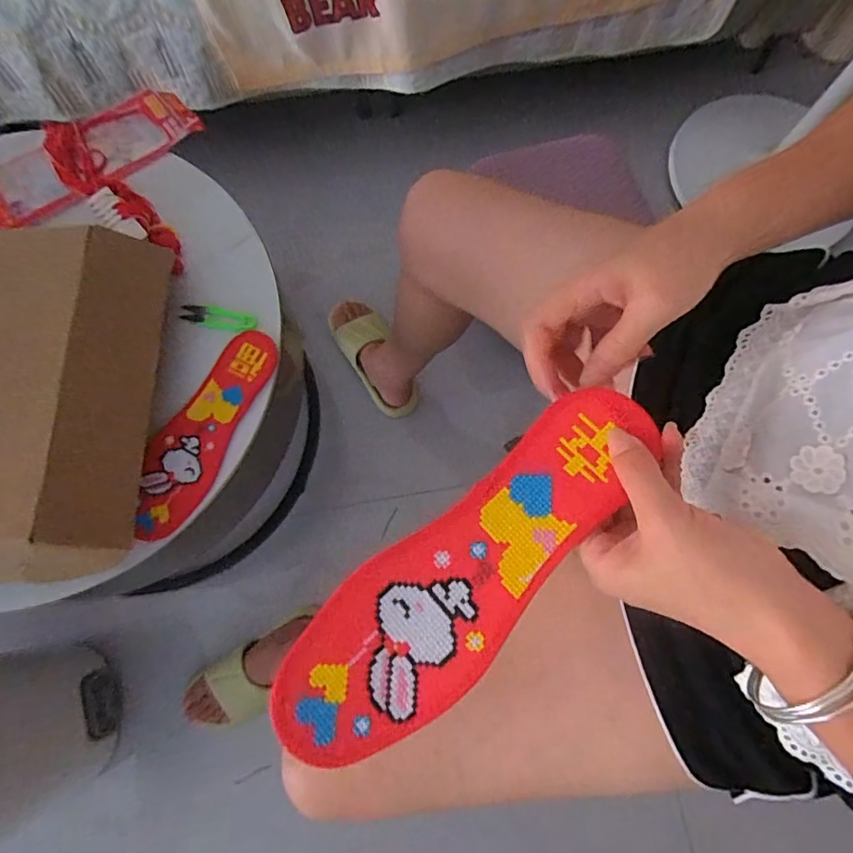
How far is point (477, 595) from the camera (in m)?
0.27
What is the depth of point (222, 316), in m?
0.60
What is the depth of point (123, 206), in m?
0.61
